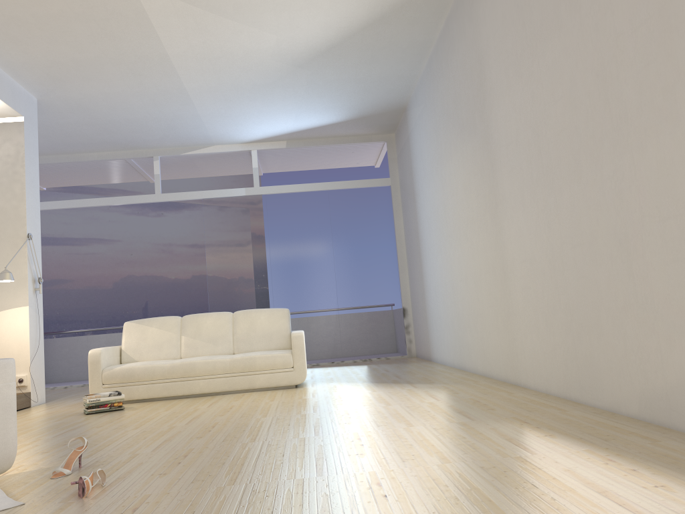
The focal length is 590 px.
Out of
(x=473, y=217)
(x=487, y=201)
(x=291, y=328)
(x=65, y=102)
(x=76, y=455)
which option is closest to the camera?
(x=76, y=455)

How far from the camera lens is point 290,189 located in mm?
9420

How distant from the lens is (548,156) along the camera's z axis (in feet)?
12.6

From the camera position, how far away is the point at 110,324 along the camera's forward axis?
1343cm

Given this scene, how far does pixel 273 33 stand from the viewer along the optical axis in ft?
19.8

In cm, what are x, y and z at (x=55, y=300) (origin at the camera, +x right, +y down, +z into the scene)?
(-614, 92, 1271)

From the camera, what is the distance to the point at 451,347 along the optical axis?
270 inches

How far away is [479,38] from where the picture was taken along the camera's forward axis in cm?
499

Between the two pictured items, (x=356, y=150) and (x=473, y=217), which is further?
(x=356, y=150)

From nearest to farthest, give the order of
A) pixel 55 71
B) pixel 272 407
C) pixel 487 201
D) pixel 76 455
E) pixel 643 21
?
pixel 643 21
pixel 76 455
pixel 272 407
pixel 487 201
pixel 55 71

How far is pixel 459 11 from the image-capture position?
18.1ft

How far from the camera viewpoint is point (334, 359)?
30.1 feet

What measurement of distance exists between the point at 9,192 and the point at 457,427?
5.76 m

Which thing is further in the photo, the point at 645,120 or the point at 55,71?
the point at 55,71

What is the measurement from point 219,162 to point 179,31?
4336 mm

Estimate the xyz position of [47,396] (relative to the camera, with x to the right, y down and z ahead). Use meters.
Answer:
(-3.79, 1.79, 7.63)

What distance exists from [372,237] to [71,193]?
8.02 metres

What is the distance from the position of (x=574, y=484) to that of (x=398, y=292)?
7352 millimetres

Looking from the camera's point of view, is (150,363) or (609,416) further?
(150,363)

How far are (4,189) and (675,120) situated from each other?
661 centimetres

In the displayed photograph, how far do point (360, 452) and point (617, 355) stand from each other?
1479 mm

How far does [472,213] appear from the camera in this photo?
5.60 meters

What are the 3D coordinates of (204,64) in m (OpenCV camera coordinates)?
(-1.53, -2.13, 6.58)
